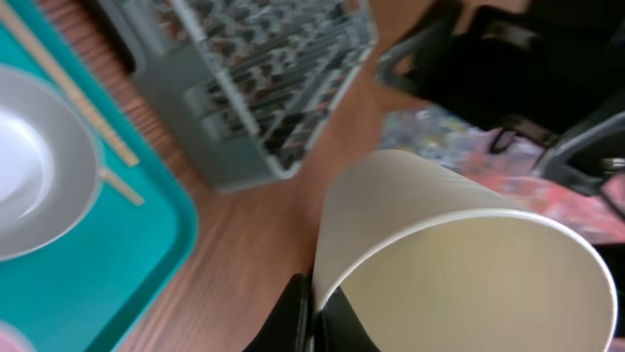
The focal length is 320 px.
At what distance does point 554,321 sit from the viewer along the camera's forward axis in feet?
0.299

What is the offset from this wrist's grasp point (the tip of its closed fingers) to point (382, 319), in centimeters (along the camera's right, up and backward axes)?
(2.7, -2.1, -2.6)

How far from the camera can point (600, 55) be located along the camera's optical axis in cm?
16.0

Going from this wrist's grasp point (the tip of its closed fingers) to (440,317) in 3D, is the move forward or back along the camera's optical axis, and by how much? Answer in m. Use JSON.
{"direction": "forward", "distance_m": 0.020}

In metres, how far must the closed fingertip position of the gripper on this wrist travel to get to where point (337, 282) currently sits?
0.027

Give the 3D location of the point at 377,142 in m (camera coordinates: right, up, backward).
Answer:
(0.180, 0.097, -0.892)

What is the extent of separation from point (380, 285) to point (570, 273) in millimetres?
65

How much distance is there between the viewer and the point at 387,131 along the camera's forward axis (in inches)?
39.14

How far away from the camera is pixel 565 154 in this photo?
0.420ft

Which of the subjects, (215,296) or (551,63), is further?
(215,296)

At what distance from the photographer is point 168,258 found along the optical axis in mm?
319

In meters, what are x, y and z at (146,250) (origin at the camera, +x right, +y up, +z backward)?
(-0.162, -0.072, -0.308)

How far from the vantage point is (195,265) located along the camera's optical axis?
1.164ft

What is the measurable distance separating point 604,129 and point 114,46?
14.71 inches

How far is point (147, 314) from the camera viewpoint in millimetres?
304

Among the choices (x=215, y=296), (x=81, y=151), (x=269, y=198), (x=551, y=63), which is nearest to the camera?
(x=551, y=63)

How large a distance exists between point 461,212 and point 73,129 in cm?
28.7

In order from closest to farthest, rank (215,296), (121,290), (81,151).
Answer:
(81,151)
(121,290)
(215,296)

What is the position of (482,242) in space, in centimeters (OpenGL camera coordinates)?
(6.2, -2.4, -11.5)

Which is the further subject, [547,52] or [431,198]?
[547,52]

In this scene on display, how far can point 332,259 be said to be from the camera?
78mm

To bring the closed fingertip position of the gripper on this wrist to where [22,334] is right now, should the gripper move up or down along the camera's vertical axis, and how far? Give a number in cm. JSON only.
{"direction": "down", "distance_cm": 7.9}

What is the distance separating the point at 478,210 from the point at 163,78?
12.20 inches

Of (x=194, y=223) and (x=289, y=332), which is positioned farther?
(x=194, y=223)

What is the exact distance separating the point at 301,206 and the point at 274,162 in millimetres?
217

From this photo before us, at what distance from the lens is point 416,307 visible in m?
0.122

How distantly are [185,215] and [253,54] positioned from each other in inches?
9.88
